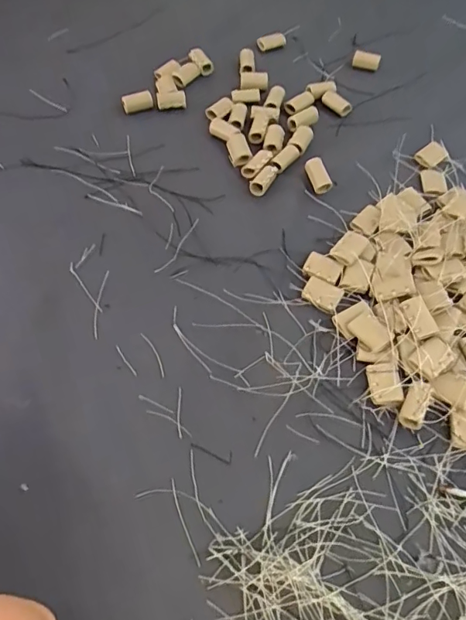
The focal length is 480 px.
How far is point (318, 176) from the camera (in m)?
0.286
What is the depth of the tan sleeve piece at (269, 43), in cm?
38.5
